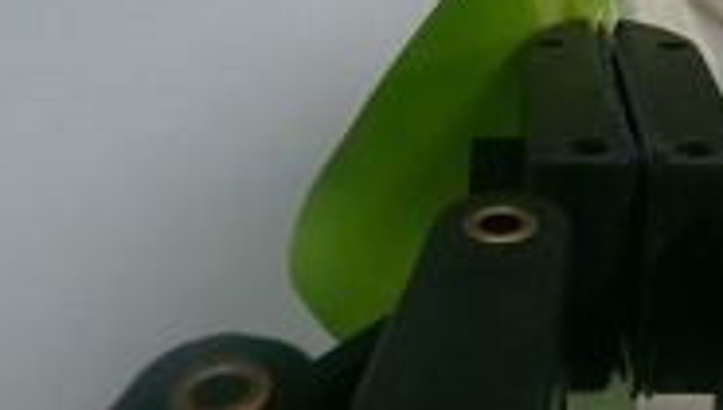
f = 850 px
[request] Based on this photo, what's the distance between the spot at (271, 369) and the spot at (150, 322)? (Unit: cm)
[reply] 17.0 cm
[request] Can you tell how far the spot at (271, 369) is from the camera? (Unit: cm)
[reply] 6.7 cm
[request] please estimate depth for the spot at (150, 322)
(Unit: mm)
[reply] 230 mm
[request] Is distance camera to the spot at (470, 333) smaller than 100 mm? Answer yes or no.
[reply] Yes
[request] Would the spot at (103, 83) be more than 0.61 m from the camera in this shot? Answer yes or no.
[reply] No
